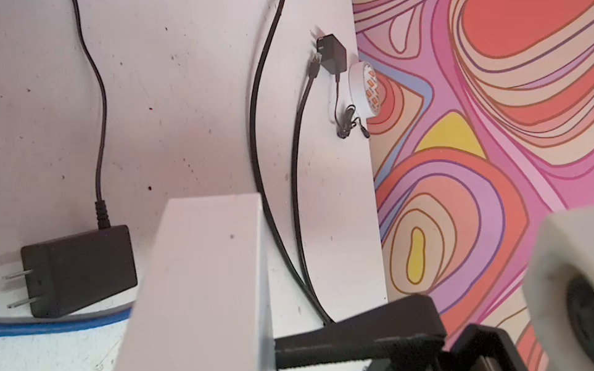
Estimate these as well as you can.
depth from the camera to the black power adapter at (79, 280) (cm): 20.2
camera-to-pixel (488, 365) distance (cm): 14.8
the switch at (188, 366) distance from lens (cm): 6.0
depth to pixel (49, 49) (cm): 23.1
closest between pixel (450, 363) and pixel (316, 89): pixel (450, 363)
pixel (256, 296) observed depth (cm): 7.2
